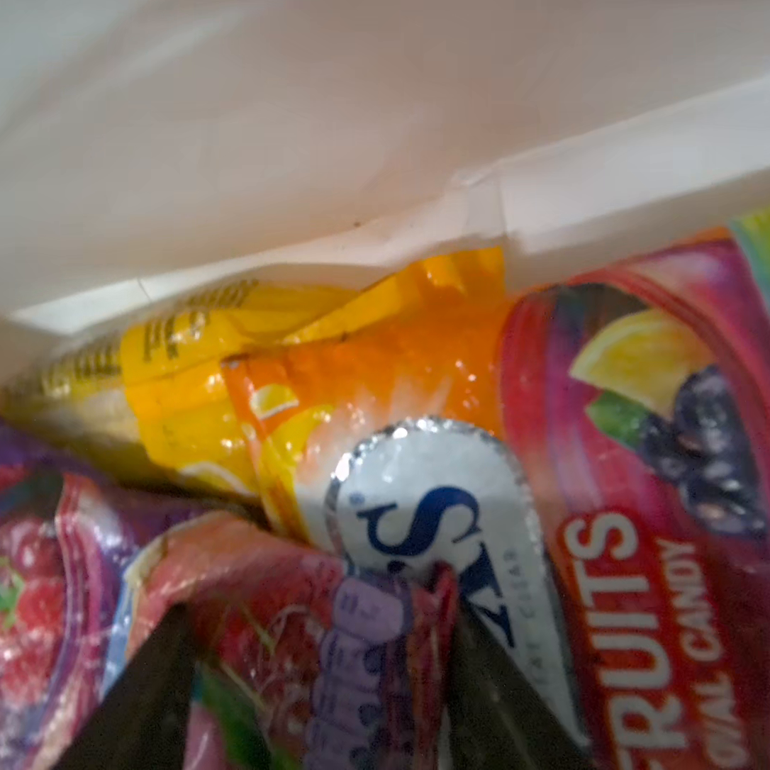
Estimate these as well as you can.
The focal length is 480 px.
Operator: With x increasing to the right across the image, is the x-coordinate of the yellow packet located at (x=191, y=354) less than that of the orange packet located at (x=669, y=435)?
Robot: Yes
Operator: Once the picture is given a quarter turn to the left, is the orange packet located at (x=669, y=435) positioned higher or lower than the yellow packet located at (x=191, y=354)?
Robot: Higher
